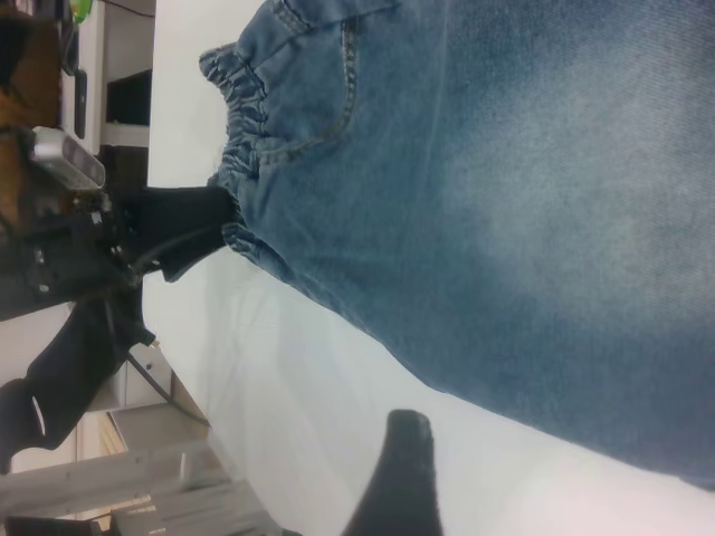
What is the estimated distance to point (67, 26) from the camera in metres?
1.740

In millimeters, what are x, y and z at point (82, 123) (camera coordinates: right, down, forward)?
(-660, -369, 1680)

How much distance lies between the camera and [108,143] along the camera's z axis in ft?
5.337

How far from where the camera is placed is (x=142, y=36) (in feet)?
5.200

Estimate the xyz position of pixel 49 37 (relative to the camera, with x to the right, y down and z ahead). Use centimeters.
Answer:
(-80.1, -62.8, 182.1)

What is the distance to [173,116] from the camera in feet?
2.378

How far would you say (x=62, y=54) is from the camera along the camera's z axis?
70.93 inches

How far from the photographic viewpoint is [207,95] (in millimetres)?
639

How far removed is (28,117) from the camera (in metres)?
1.818

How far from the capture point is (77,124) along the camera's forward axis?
1714mm

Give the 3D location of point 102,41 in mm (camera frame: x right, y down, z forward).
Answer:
(-560, -522, 1541)

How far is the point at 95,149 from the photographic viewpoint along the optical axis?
1.624m

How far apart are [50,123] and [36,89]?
91 mm
